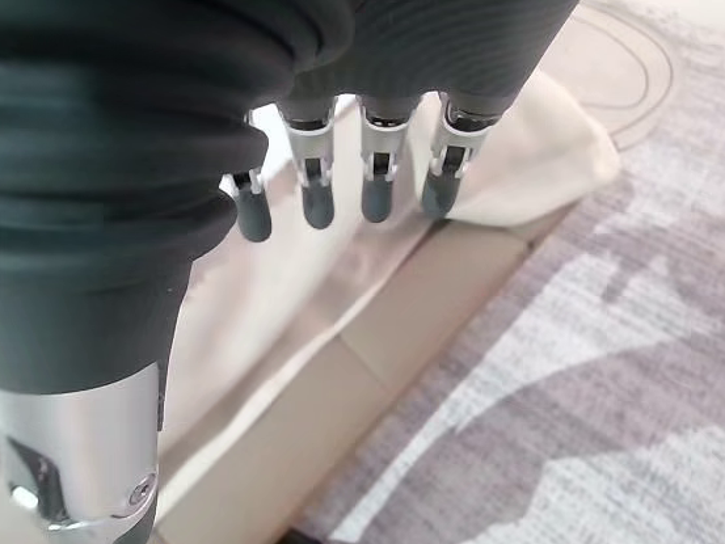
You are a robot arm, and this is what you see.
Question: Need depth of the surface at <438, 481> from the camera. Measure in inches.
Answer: Its depth is about 21.6 inches.

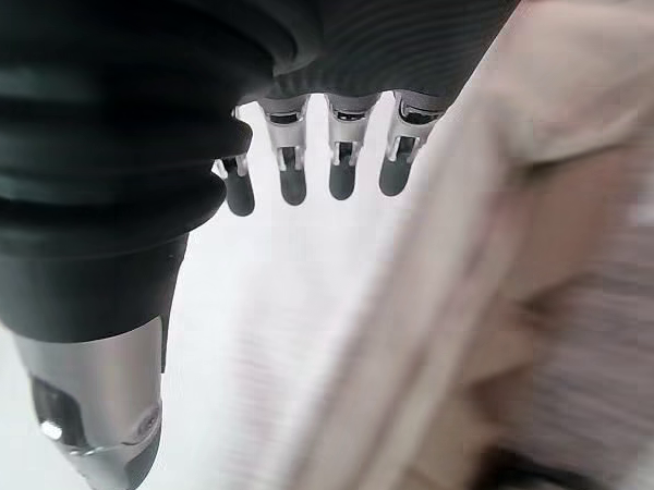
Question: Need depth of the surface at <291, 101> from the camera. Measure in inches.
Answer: Its depth is about 4.7 inches.

